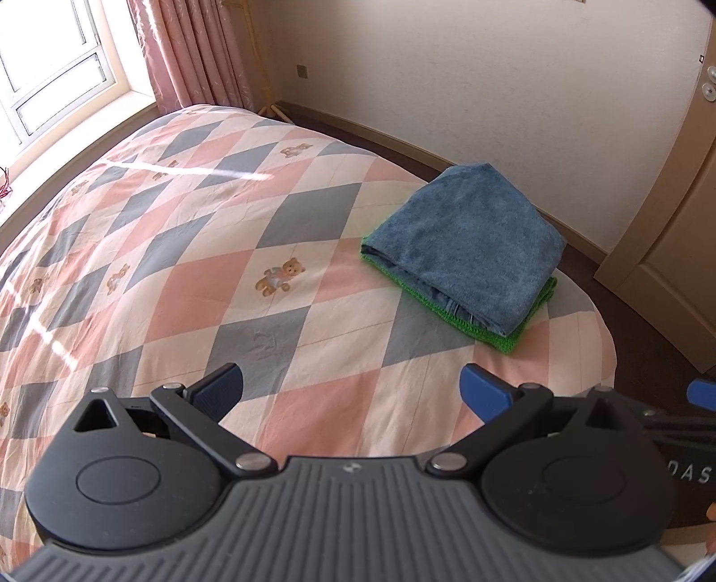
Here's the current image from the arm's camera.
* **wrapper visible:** nope
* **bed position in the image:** <188, 251>
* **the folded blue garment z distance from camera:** 17.7 in
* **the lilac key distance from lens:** lilac key not found
